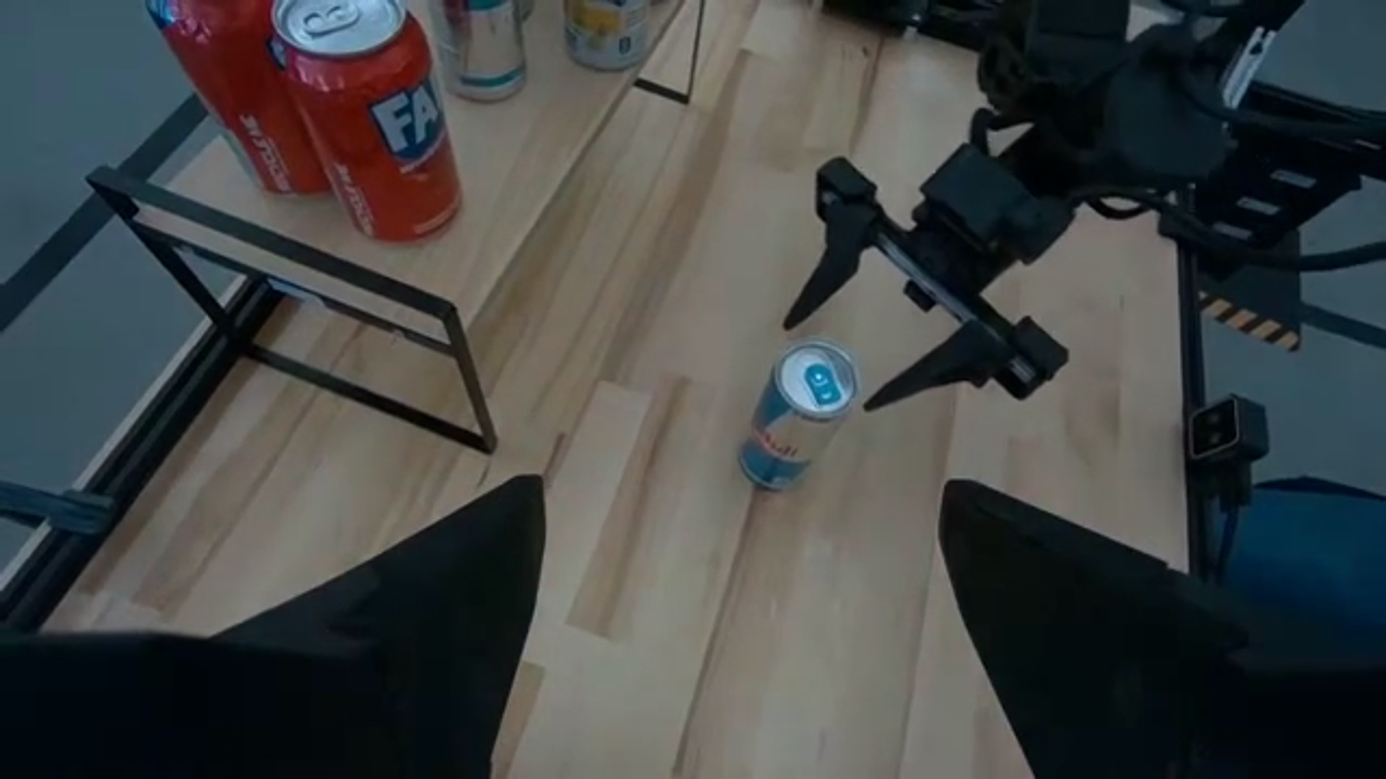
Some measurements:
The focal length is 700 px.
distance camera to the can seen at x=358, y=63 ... 293 mm
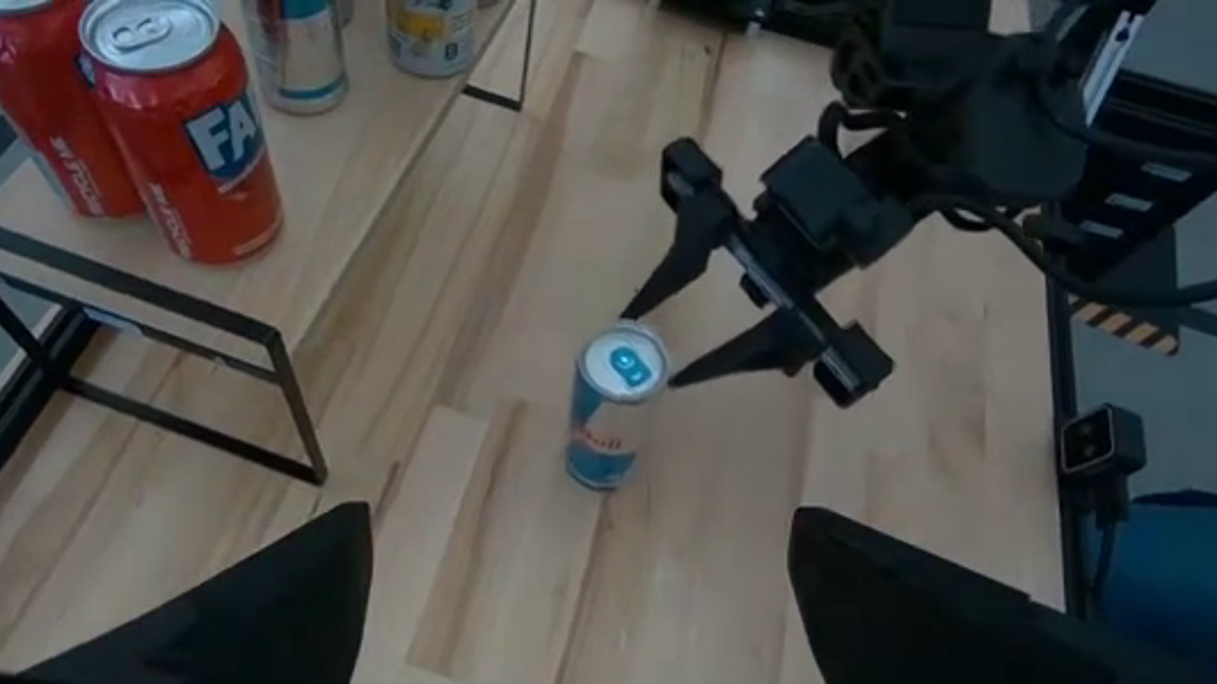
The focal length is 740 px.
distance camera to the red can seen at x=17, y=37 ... 301 mm
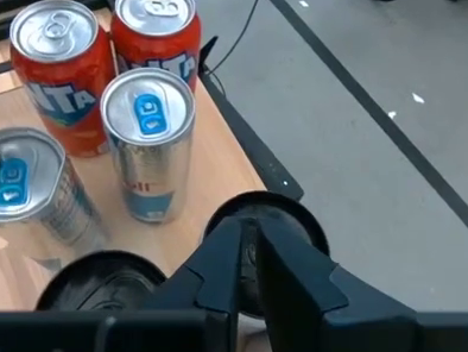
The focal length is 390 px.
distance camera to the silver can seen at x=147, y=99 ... 216 mm
